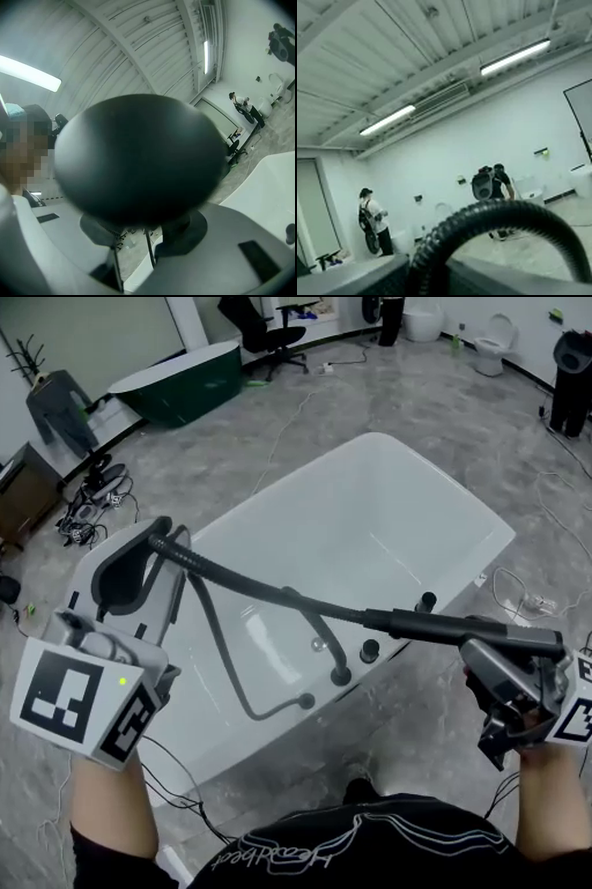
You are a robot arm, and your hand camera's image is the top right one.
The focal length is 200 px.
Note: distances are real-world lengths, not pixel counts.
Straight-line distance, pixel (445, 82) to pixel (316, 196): 3.26 m.
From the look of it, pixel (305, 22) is 1.30 m from the camera.
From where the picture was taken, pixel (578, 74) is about 3.68 m away.
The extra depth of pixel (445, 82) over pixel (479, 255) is 0.92 m.
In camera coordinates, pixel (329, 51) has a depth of 1.76 m.
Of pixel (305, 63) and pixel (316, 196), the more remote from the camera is pixel (316, 196).
